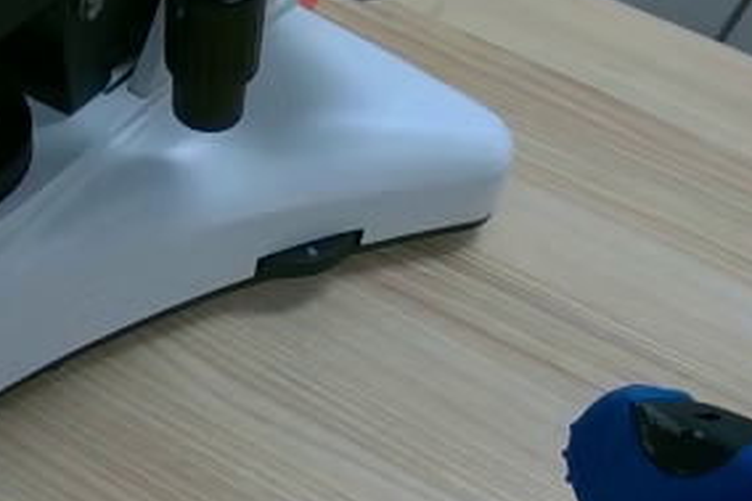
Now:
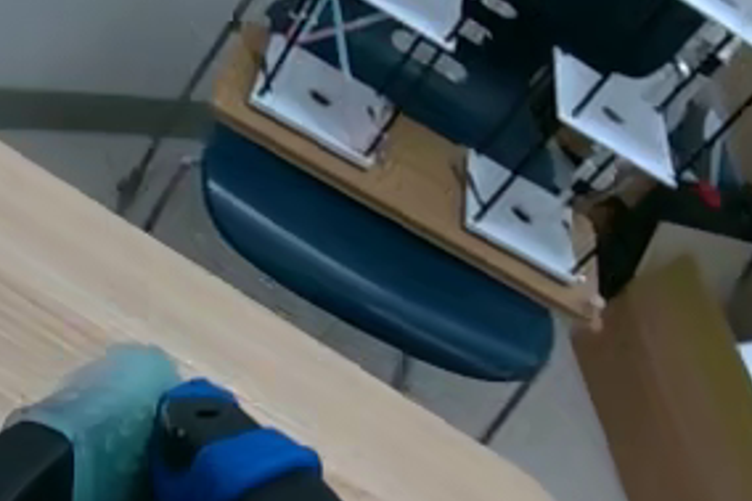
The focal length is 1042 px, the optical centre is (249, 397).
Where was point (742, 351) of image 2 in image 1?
out of view
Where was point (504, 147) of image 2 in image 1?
out of view
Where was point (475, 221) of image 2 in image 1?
out of view
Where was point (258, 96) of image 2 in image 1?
out of view
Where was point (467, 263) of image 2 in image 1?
out of view
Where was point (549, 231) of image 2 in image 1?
out of view
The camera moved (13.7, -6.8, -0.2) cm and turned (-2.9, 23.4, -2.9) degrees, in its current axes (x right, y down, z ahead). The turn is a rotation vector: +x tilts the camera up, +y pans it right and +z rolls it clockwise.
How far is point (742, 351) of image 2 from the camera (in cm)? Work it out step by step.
Same point in image 1: out of view, so can't triangulate
Depth by eye ≈ 165.7 cm
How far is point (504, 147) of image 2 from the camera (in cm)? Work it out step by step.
Same point in image 1: out of view, so can't triangulate
Depth by eye ≈ 128.8 cm
